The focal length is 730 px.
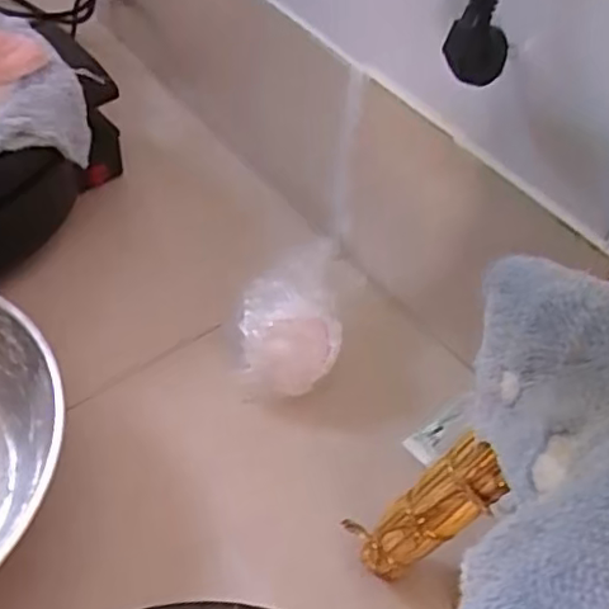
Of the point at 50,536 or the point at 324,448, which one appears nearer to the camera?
the point at 50,536

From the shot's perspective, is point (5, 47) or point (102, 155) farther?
point (102, 155)

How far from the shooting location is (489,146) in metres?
0.50

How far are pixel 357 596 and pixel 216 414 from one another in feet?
0.61

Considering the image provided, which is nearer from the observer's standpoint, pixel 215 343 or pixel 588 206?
pixel 588 206

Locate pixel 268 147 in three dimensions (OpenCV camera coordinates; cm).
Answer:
(-4.1, -17.6, 82.1)

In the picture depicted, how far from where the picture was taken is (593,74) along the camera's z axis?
1.500ft

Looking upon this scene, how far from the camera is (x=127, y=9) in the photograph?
88.2 cm

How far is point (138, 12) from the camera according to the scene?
887mm

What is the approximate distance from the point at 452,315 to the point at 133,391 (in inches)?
11.53

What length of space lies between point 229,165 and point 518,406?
0.56m

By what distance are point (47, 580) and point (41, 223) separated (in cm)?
32.7

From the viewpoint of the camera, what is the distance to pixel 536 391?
0.37 metres

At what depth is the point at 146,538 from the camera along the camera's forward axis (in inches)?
21.50

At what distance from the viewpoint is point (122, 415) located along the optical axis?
606mm

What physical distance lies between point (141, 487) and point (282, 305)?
0.19m

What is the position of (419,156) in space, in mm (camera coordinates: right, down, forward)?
(93, -120, 597)

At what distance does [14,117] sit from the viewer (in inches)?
24.23

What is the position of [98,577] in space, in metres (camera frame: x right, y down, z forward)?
(-0.150, 0.199, 0.522)

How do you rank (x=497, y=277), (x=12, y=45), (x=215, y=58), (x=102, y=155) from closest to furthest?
(x=497, y=277) < (x=12, y=45) < (x=102, y=155) < (x=215, y=58)

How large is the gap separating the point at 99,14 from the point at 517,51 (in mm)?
623

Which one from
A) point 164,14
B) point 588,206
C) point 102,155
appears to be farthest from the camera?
point 164,14

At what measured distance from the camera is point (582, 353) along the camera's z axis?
0.34m
